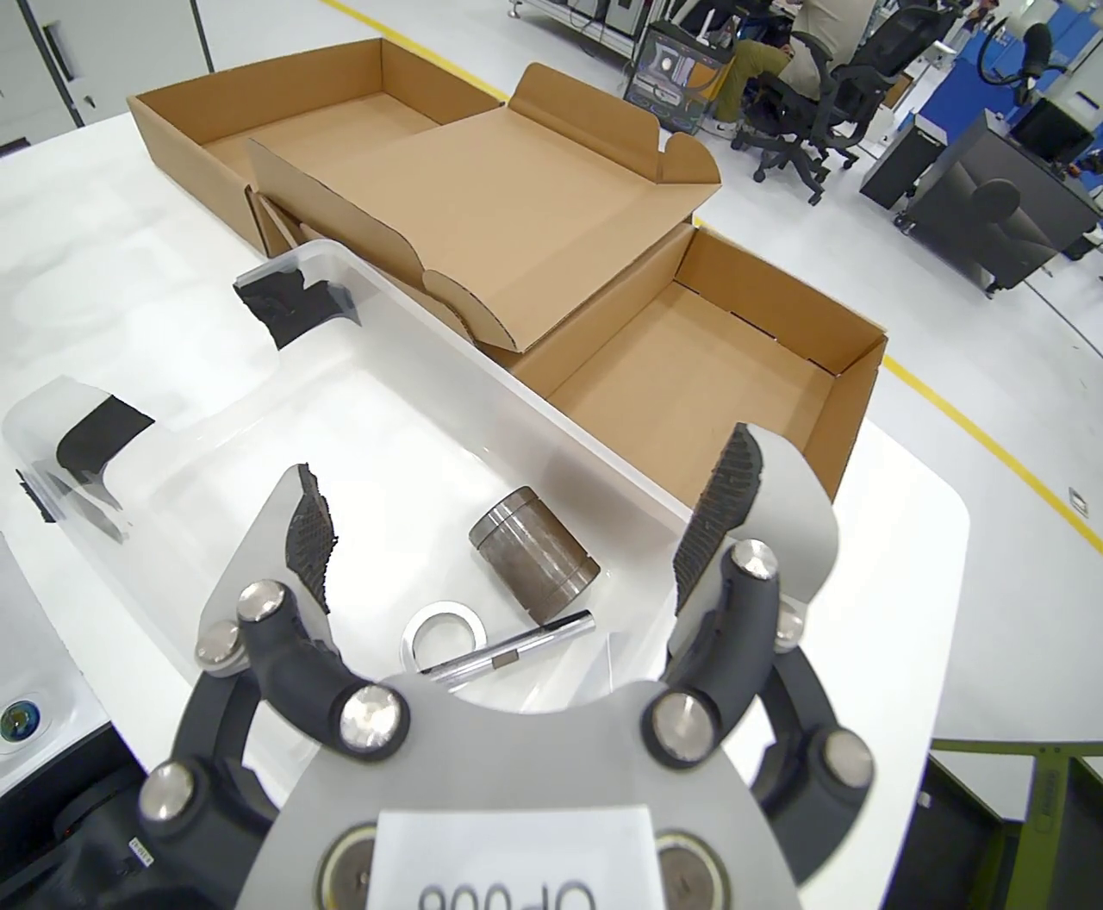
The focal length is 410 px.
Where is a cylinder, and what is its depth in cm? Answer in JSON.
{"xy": [533, 564], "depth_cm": 24.1}
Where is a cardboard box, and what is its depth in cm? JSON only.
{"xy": [517, 199], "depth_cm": 36.4}
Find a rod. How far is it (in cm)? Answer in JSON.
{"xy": [508, 652], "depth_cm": 24.6}
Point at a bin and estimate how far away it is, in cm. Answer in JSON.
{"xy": [431, 314], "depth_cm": 25.1}
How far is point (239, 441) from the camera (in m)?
0.284
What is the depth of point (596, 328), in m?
0.352
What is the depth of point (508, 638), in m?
0.254
